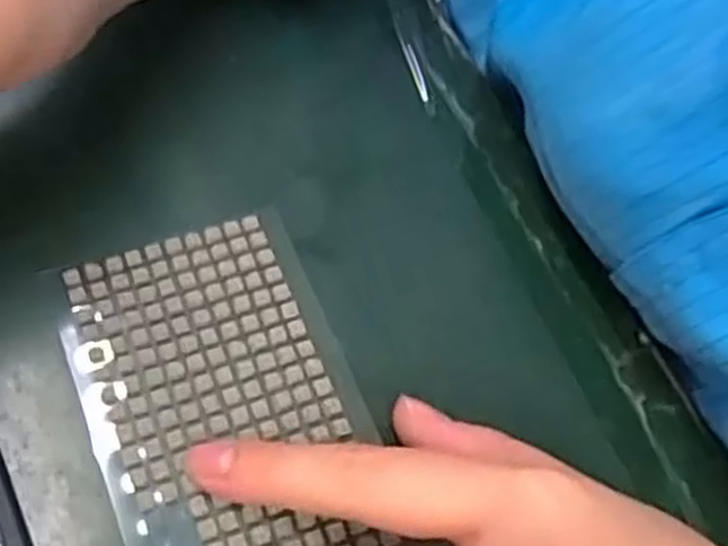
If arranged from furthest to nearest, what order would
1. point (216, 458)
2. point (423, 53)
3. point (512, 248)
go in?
1. point (423, 53)
2. point (512, 248)
3. point (216, 458)

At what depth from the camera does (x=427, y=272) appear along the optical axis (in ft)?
0.853

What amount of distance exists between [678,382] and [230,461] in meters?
0.128

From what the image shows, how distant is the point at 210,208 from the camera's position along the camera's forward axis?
25.5 cm

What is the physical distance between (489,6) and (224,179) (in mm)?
107

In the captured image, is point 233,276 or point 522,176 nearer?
point 233,276

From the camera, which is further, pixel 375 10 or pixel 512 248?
pixel 375 10

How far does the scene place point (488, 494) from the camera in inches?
7.41

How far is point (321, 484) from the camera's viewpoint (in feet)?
0.662

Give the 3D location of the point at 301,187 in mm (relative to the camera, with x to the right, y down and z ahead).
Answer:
(-19, -26, 267)

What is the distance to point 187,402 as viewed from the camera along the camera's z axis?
0.739 ft

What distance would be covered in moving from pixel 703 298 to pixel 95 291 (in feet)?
0.506

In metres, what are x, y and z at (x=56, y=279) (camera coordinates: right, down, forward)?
(-0.085, 0.002, 0.234)

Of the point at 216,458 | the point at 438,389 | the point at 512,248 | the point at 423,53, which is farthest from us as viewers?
the point at 423,53

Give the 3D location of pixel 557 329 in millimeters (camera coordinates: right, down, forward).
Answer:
(54, 16, 258)

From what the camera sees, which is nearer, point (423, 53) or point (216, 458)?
point (216, 458)

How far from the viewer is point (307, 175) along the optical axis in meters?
0.270

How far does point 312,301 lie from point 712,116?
10.9 cm

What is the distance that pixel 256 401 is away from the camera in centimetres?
22.9

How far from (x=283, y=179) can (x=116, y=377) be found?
8.2cm

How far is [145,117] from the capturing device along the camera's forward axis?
0.859 feet

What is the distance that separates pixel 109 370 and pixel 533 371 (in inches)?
4.54

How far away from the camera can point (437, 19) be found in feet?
1.013
